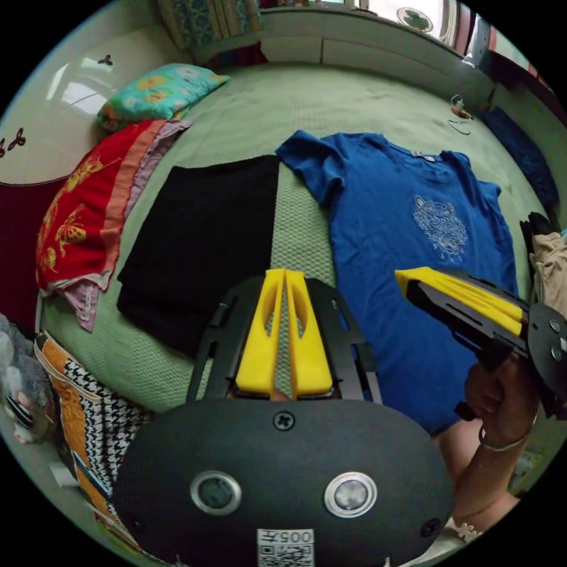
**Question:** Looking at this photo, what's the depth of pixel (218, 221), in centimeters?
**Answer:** ~32.0 cm.

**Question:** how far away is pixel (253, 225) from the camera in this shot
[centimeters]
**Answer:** ~31.4 cm.

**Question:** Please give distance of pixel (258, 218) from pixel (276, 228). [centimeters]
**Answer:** ~3.9 cm.

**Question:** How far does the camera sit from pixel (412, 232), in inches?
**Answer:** ~11.6 in.

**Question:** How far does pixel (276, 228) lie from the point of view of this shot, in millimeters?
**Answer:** ~313 mm.

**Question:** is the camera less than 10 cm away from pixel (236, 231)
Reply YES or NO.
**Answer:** NO.

